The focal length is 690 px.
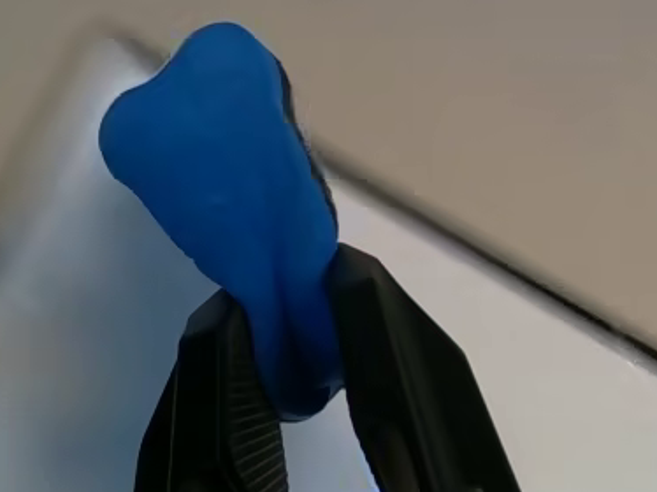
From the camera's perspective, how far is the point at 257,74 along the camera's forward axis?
0.120 meters

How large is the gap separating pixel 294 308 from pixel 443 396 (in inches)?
1.42

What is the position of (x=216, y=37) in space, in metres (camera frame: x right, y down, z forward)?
(-0.020, -0.037, 0.122)

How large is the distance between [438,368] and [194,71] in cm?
6.6

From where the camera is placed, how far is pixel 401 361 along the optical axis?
0.094 m

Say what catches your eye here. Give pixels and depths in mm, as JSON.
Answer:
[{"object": "eraser", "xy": [231, 201], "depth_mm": 119}]

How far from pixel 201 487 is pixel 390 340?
32 mm

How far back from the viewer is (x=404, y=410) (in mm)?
87

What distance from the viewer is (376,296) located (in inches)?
4.09

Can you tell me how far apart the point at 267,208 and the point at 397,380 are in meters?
0.042

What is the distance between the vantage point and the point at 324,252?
11.9 cm

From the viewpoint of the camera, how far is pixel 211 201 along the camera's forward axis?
119mm

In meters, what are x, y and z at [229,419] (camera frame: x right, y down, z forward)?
(-0.014, 0.024, 0.095)

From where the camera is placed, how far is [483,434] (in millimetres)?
88

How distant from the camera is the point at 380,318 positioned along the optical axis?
10.0cm
